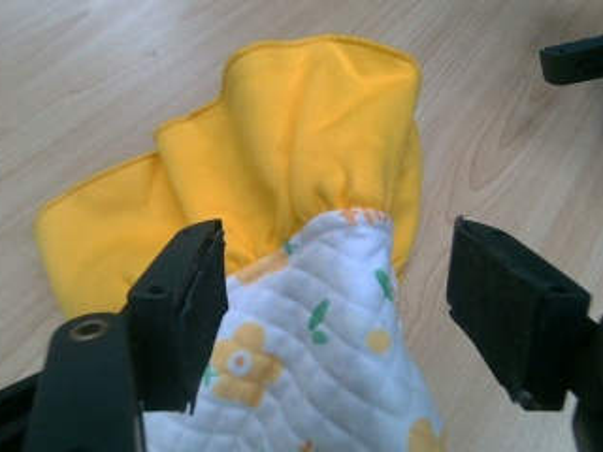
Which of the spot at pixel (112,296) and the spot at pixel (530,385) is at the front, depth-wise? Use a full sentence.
Comparing the spot at pixel (112,296) and the spot at pixel (530,385), the smaller distance from the camera belongs to the spot at pixel (530,385).
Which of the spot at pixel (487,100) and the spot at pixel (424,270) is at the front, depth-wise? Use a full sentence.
Comparing the spot at pixel (487,100) and the spot at pixel (424,270), the smaller distance from the camera belongs to the spot at pixel (424,270).
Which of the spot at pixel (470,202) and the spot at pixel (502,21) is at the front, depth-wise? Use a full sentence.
Comparing the spot at pixel (470,202) and the spot at pixel (502,21), the smaller distance from the camera belongs to the spot at pixel (470,202).
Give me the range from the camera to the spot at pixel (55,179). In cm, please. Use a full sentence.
Looking through the camera, the spot at pixel (55,179) is about 21.8cm away.
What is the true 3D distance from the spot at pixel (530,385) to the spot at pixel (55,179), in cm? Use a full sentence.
In the real scene, the spot at pixel (530,385) and the spot at pixel (55,179) are separated by 23.3cm, point to point.
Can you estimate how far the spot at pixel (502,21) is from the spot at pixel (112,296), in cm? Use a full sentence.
As the crow flies, the spot at pixel (112,296) to the spot at pixel (502,21) is 32.1cm.
